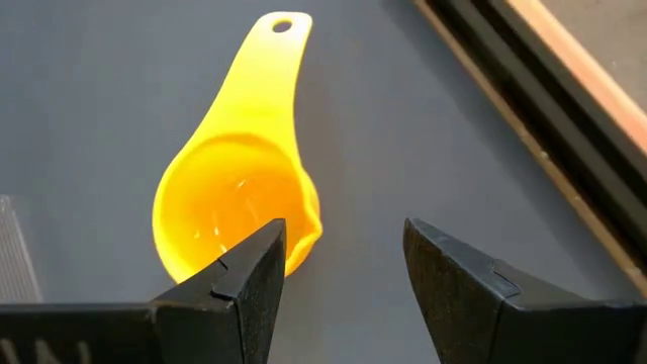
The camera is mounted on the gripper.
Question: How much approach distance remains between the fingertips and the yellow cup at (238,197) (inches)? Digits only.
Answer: 1.9

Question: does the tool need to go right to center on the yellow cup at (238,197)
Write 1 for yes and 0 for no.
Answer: 0

